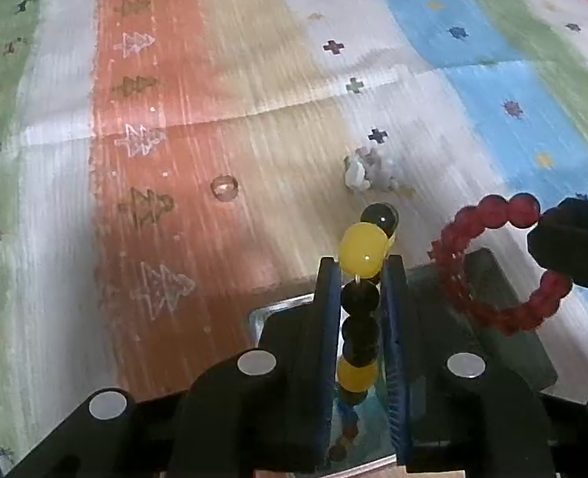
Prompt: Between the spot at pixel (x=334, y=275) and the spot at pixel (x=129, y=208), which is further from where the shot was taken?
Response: spot at pixel (x=129, y=208)

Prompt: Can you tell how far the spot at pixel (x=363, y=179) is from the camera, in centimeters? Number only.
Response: 35.6

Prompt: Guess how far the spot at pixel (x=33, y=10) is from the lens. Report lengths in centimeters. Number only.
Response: 45.0

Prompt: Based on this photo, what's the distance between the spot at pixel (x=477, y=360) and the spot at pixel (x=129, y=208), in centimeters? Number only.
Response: 29.6

